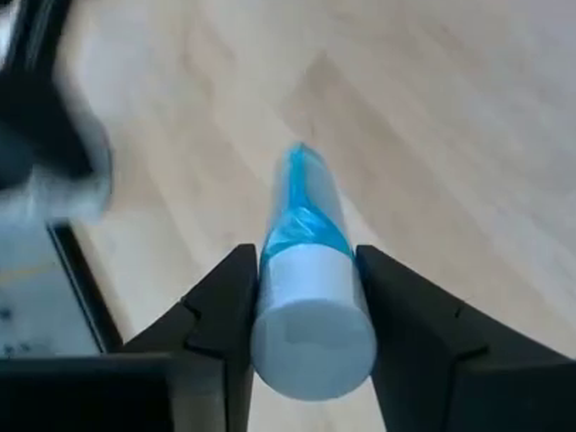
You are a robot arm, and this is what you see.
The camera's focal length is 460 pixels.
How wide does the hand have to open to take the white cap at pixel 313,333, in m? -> 0.019 m
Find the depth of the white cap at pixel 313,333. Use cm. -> 7.5 cm
